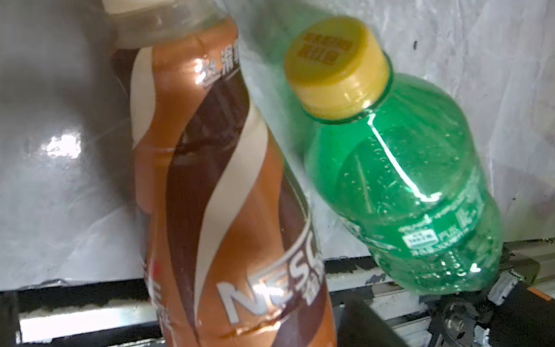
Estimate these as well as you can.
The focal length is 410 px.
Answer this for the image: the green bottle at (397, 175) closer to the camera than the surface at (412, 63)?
Yes
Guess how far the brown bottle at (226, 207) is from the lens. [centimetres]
10.2 cm
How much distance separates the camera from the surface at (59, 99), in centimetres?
11.2 cm
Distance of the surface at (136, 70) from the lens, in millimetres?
94 mm
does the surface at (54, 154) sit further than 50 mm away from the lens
Yes
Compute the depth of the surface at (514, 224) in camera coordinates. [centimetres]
46.6 cm
